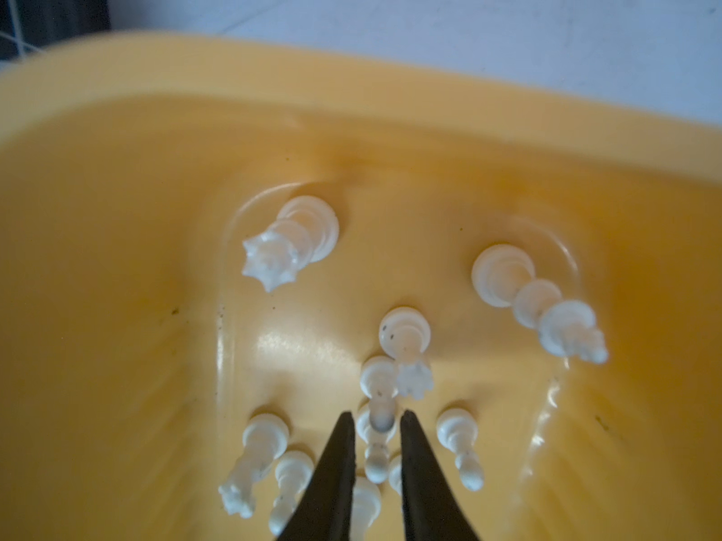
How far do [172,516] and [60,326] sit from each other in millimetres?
96

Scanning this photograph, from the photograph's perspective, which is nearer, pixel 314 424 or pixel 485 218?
pixel 485 218

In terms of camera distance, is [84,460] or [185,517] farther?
[185,517]

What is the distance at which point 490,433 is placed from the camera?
0.406 ft

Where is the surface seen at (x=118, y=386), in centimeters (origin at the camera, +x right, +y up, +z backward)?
(-6.4, -2.9, -8.5)

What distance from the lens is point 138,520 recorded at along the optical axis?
0.104 meters

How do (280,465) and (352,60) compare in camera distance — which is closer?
(352,60)

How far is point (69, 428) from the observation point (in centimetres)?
7.3

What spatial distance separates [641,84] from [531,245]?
54mm

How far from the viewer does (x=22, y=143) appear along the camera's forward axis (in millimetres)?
37

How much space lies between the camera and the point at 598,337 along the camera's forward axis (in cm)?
6.0

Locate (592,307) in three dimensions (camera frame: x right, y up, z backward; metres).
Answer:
(0.081, -0.012, -0.102)

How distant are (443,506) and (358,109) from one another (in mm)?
69

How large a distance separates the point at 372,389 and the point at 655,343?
8.7cm

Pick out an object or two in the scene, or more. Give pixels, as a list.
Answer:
- yellow tray [93, 235]

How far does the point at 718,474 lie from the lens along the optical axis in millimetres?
70

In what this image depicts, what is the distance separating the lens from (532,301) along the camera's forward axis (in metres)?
0.075

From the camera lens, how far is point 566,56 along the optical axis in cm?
8.4
